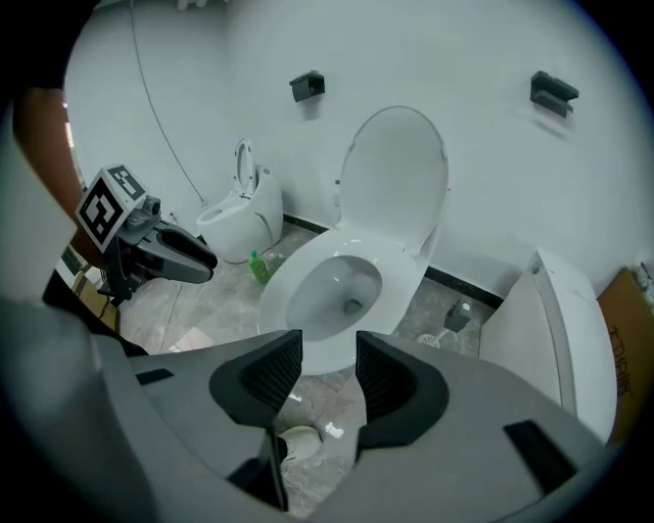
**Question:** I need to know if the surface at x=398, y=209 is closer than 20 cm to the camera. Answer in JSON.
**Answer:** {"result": false}

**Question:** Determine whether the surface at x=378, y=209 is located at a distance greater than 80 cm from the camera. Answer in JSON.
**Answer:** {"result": false}

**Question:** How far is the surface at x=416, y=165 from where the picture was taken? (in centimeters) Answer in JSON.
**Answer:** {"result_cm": 37.5}

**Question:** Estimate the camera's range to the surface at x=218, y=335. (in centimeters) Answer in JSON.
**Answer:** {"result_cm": 68.2}

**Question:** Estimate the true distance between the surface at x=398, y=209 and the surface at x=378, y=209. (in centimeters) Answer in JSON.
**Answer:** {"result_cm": 6.6}

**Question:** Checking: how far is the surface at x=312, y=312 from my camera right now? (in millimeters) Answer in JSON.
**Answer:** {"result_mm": 491}

